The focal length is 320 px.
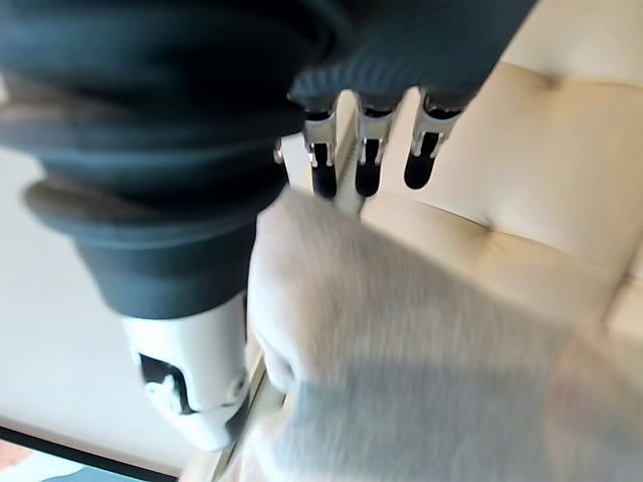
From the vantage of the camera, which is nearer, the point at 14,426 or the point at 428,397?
the point at 428,397

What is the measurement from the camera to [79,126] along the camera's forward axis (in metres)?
0.04

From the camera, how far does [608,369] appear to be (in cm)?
10.0

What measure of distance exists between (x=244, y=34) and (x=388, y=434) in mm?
91

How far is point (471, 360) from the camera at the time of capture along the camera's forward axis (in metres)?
0.09

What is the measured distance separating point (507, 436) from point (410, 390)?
3.1cm

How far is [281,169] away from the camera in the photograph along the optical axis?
68mm

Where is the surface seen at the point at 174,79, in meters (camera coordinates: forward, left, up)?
(0.043, 0.018, 0.024)

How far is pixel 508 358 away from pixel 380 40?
0.292 feet

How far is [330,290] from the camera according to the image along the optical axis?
0.09m

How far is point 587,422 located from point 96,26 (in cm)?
14.3

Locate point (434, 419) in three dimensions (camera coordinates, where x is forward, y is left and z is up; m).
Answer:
(0.084, -0.034, -0.043)

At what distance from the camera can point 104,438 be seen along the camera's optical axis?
0.74 m

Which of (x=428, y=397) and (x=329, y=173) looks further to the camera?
(x=329, y=173)

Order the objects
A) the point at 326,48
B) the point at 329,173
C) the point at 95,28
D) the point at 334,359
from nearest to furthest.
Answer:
the point at 95,28
the point at 326,48
the point at 334,359
the point at 329,173

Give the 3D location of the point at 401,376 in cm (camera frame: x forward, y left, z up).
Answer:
(8.5, -2.5, -3.2)

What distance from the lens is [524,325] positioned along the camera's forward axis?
0.10 m

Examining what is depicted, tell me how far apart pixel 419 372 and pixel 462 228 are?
18.07 inches

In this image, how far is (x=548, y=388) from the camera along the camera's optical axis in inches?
3.67

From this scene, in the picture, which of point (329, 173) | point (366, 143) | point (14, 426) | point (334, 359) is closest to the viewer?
point (334, 359)

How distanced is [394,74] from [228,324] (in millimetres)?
67

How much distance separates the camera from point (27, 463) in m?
0.72

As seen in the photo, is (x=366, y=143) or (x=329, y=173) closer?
(x=366, y=143)
